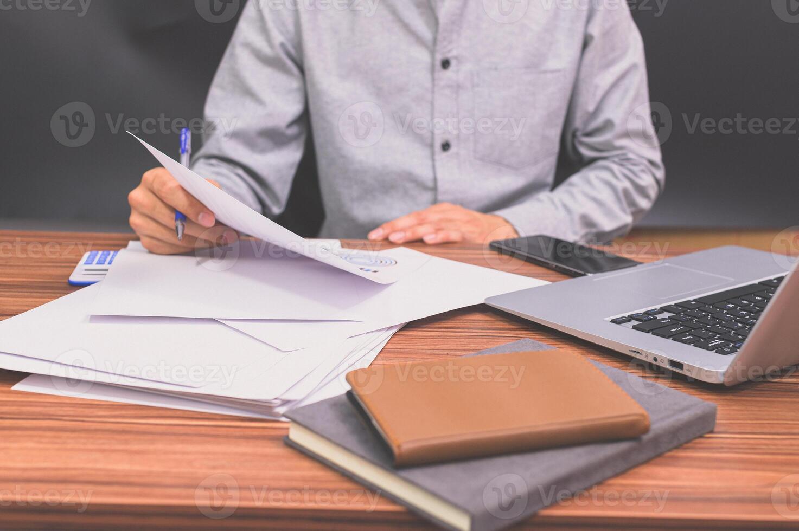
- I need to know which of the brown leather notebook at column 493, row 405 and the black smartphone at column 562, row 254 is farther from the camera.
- the black smartphone
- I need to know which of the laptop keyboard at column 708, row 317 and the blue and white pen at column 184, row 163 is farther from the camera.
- the blue and white pen
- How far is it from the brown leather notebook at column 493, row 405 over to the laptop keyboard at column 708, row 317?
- Close to 9.4in.
